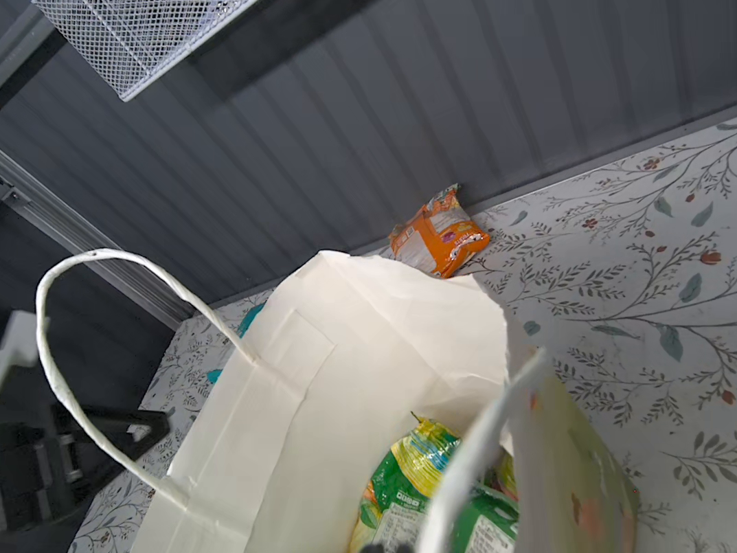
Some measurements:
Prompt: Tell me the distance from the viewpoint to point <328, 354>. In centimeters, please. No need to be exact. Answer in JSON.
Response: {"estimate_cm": 28}

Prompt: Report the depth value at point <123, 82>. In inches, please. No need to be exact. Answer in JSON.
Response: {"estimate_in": 20}

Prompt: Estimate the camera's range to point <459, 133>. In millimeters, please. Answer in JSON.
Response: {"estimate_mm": 614}

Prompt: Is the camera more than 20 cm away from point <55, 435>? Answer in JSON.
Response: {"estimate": true}

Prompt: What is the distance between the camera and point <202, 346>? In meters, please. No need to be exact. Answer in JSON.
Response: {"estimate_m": 0.86}

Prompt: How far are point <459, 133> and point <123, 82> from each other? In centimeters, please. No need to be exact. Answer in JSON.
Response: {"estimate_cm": 39}

